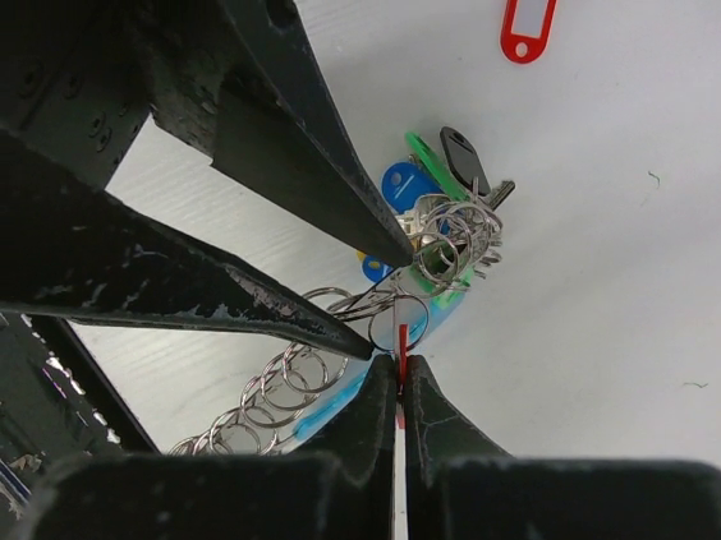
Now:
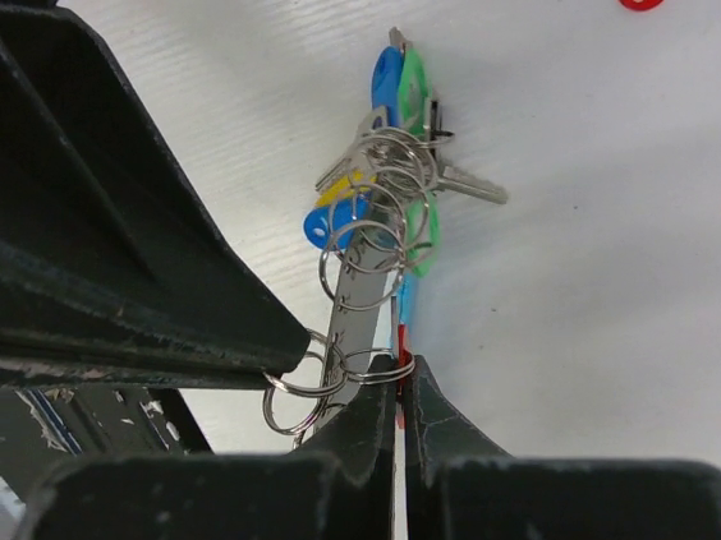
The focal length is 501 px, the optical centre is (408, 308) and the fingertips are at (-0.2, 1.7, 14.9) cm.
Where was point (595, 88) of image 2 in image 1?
[500, 128]
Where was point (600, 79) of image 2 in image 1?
[503, 120]
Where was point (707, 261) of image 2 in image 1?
[607, 257]
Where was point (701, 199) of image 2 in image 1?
[595, 208]
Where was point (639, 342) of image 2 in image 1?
[566, 333]
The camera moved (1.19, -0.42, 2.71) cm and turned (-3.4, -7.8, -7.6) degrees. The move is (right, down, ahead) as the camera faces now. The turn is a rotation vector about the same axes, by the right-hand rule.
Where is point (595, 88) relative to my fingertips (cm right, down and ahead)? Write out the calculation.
Match in image 1: (500, 128)
Lens distortion: small
Without the rotation = (500, 128) rotated by (3.4, 7.8, 7.6) degrees = (603, 105)
Parallax in y = 105 - 88 = 17 px
Pixels from centre = 105 - 308 = -203 px
Depth = (focal length * move down - pixels from centre * move ahead) / parallax = (501 * (-0.42) - (-203) * 2.71) / 17 = (-210.42 - (-550.13)) / 17 = 339.71 / 17 = 20.0 cm
Right of the camera = (x - centre x) * depth / focal length = (595 - 408) * 20.0 / 501 = 7.5 cm
Down from the camera = (y - centre y) * depth / focal length = (88 - 308) * 20.0 / 501 = -8.8 cm
From the fingertips = (right, down, depth) - fingertips = (7.5, -8.8, 20.0) - (-0.2, 1.7, 14.9) = (7.7, -10.5, 5.1) cm
Between the fingers? no
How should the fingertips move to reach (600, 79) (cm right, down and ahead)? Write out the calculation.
Match in image 1: (503, 120)
Lens distortion: small
Without the rotation = (503, 120) rotated by (3.4, 7.8, 7.6) degrees = (607, 97)
Parallax in y = 97 - 79 = 18 px
Pixels from centre = 97 - 308 = -211 px
Depth = (focal length * move down - pixels from centre * move ahead) / parallax = (501 * (-0.42) - (-211) * 2.71) / 18 = (-210.42 - (-571.81)) / 18 = 361.39 / 18 = 20.1 cm
Right of the camera = (x - centre x) * depth / focal length = (600 - 408) * 20.1 / 501 = 7.7 cm
Down from the camera = (y - centre y) * depth / focal length = (79 - 308) * 20.1 / 501 = -9.2 cm
From the fingertips = (right, down, depth) - fingertips = (7.7, -9.2, 20.1) - (-0.2, 1.7, 14.9) = (7.9, -10.9, 5.2) cm
Between the fingers? no
